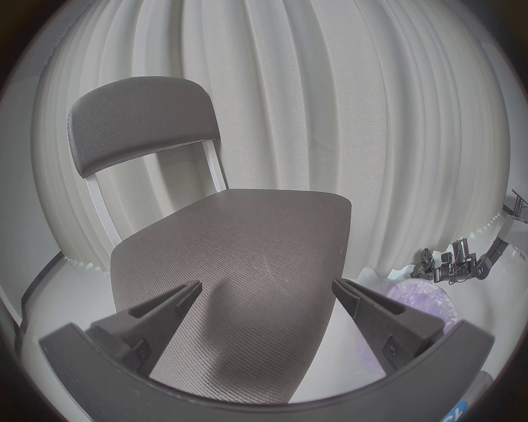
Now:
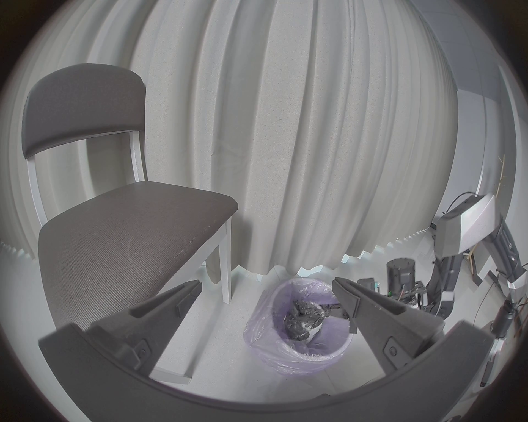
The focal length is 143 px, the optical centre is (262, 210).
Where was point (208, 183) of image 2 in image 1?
[305, 182]
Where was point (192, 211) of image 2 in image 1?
[317, 214]
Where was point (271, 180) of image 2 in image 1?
[366, 172]
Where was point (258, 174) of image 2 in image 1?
[350, 167]
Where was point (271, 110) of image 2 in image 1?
[351, 95]
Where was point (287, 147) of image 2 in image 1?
[379, 133]
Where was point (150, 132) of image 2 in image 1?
[226, 139]
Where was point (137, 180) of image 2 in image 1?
[218, 189]
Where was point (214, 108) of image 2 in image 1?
[302, 99]
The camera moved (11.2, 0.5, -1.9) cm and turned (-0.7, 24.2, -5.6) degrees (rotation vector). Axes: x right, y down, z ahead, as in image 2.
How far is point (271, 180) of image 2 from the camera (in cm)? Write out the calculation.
Same point in image 1: (366, 172)
Lens distortion: too large to triangulate
Estimated depth ≈ 46.2 cm
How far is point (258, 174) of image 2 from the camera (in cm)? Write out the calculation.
Same point in image 1: (350, 167)
Lens distortion: too large to triangulate
Estimated depth ≈ 47.2 cm
